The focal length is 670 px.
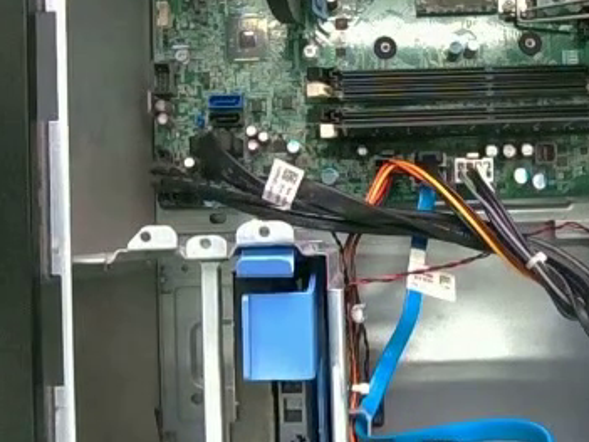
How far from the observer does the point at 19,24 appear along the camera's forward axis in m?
0.195

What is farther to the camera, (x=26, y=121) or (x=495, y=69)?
(x=495, y=69)

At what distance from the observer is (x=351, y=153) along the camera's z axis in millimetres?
339

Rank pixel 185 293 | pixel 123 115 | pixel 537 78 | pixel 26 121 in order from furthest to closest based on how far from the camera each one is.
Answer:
pixel 185 293 → pixel 537 78 → pixel 123 115 → pixel 26 121

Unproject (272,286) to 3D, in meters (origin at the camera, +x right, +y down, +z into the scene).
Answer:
(-0.006, 0.020, 0.206)

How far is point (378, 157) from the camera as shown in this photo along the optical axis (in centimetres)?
31.7

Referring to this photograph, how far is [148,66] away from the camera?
0.345m

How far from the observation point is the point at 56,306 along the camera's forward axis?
198 mm

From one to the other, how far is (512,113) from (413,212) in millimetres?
84

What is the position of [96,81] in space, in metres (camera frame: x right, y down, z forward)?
(-0.077, -0.055, 0.269)

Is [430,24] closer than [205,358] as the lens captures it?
No

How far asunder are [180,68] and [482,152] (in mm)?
161

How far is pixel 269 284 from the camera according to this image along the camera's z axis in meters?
0.206

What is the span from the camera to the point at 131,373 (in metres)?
0.316

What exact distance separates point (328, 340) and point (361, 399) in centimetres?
7.9

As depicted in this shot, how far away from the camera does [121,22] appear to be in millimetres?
306

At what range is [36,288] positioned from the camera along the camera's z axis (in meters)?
0.196

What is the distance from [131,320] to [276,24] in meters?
0.164

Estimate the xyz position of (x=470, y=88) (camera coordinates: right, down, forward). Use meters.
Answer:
(0.089, -0.067, 0.327)

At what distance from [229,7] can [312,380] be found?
0.217 metres

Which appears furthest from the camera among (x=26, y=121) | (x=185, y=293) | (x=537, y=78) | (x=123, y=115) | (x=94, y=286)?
(x=185, y=293)

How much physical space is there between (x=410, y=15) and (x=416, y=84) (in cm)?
3.9
